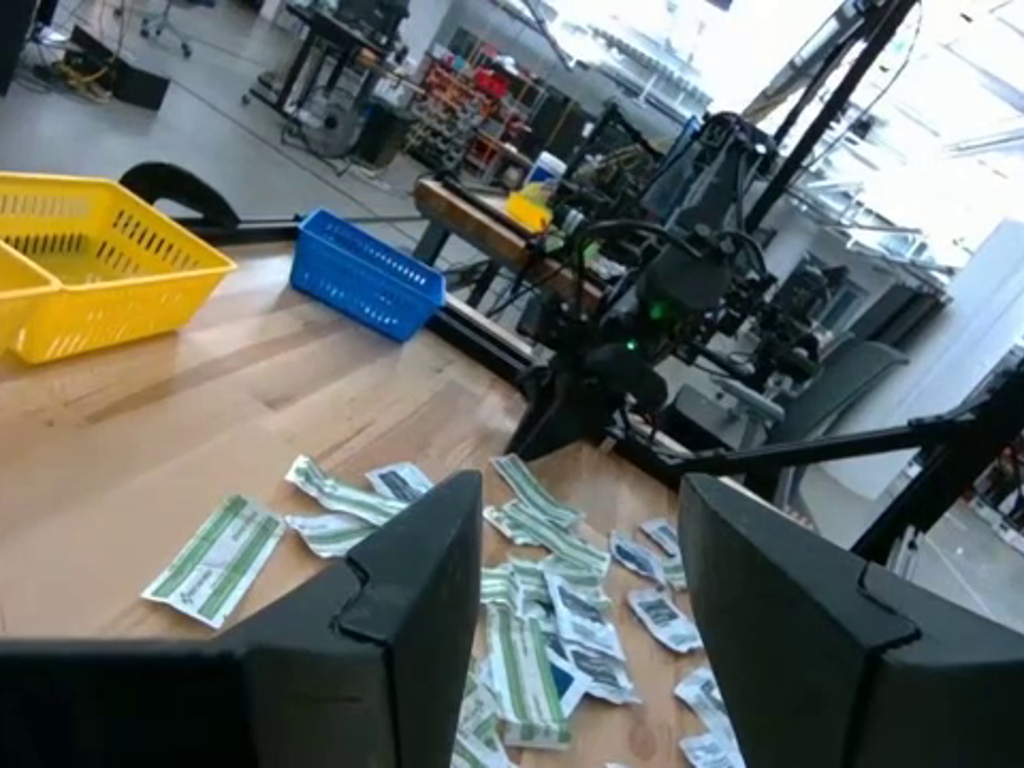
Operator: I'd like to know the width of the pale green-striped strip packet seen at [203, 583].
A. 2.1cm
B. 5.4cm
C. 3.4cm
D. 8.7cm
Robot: C.
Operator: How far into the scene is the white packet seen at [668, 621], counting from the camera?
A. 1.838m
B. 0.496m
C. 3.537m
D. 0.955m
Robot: B.
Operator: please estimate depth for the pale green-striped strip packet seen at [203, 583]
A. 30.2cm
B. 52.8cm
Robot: A.
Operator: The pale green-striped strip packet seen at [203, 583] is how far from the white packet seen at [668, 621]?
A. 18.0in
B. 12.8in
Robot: B.
